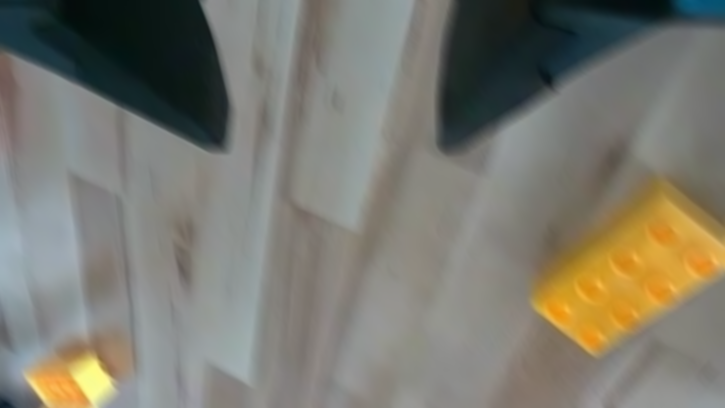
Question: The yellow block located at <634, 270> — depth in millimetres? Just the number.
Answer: 175

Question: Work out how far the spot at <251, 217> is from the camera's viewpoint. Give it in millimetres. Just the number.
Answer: 263

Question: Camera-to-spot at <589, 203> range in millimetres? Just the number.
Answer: 194

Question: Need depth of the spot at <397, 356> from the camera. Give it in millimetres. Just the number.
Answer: 268

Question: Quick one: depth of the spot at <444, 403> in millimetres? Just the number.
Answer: 270

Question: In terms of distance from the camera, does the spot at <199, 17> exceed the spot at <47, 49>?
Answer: yes

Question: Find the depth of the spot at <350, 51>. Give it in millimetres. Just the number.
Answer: 204

